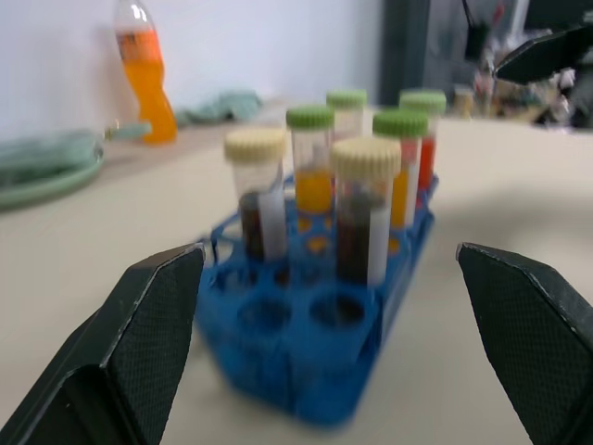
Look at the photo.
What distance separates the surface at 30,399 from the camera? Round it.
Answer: That's 5 centimetres.
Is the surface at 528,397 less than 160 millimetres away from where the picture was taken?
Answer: Yep.
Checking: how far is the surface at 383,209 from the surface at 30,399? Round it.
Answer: Roughly 15 centimetres in a straight line.
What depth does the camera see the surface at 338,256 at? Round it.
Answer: I'd estimate 20 centimetres.
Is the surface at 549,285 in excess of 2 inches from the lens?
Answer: Yep.
